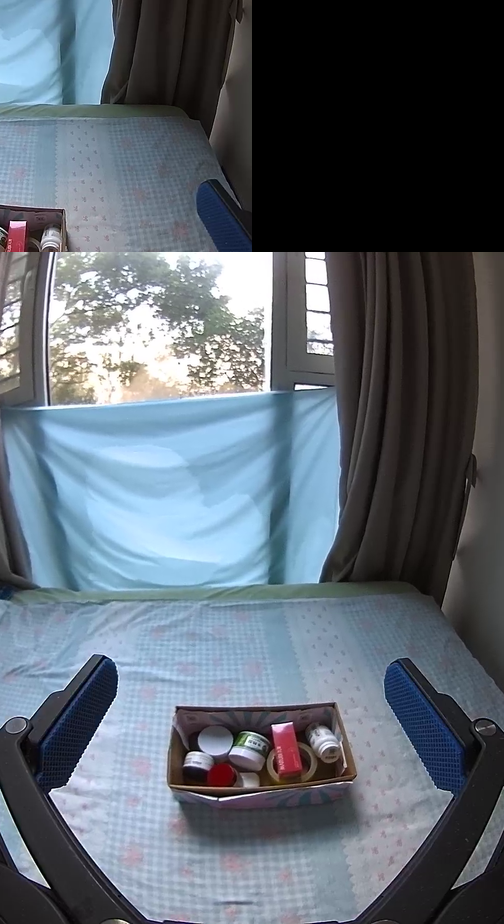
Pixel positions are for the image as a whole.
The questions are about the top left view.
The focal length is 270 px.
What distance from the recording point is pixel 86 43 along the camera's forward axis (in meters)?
1.123

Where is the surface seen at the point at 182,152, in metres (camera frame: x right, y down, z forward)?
(0.195, 0.090, 0.892)

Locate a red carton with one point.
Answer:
(17, 243)

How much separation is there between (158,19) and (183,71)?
26.9 cm

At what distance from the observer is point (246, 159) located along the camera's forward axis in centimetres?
92.0

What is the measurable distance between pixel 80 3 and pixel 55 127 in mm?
520

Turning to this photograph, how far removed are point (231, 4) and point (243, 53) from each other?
0.183 metres

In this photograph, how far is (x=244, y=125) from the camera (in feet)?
3.062

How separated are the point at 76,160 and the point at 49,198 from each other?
16.3cm

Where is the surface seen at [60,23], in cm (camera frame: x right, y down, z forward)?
(-26.9, -43.7, 104.4)

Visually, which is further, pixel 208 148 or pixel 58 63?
pixel 58 63

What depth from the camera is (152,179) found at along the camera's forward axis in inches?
31.14

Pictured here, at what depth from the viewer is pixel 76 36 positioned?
1.097 m

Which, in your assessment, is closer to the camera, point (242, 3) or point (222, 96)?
point (242, 3)

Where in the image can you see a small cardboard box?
(64, 248)

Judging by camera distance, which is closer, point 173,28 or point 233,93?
point 173,28

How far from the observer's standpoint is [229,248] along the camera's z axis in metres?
0.092

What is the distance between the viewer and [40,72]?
118.2 cm

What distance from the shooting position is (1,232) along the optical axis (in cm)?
53.7
